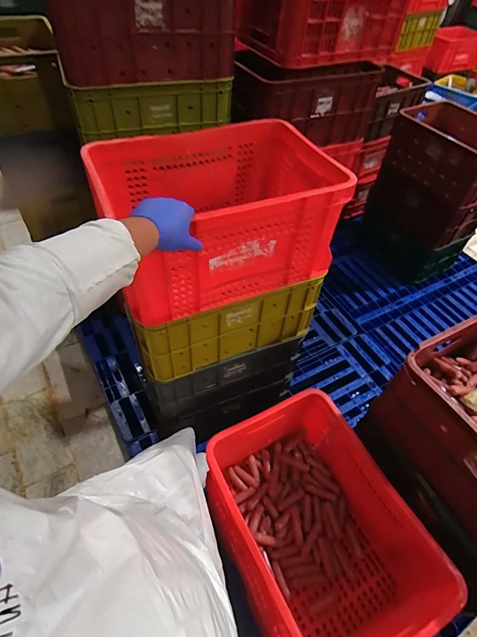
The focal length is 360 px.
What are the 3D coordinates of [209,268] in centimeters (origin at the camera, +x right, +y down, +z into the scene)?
(-6.2, -10.6, 76.7)

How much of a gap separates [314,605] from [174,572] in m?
0.703

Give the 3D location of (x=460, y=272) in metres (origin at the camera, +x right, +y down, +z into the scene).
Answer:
(1.293, -0.267, 2.093)

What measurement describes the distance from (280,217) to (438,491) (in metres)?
0.739

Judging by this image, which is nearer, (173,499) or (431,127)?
(173,499)

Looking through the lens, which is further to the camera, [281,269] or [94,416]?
[94,416]

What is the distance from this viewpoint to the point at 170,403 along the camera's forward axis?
3.513 ft

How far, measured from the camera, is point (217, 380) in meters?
1.084

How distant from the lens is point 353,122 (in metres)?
1.369

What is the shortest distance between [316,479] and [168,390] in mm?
483

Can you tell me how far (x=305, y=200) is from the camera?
729mm

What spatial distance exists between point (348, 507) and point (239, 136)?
3.380 feet

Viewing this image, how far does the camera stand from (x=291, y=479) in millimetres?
1009

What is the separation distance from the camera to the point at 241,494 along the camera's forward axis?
98.8 centimetres

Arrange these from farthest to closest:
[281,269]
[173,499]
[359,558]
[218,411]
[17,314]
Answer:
[218,411]
[359,558]
[281,269]
[173,499]
[17,314]

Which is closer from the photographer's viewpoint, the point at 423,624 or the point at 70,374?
the point at 423,624

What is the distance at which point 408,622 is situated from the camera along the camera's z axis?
27.65 inches

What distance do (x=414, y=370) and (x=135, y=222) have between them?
2.113ft

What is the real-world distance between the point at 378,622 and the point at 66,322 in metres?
0.942

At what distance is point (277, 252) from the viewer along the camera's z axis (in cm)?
82.5

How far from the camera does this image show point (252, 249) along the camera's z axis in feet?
2.586

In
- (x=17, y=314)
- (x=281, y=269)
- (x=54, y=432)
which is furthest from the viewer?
(x=54, y=432)

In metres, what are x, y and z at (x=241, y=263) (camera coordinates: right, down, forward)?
(0.007, -0.122, 0.804)
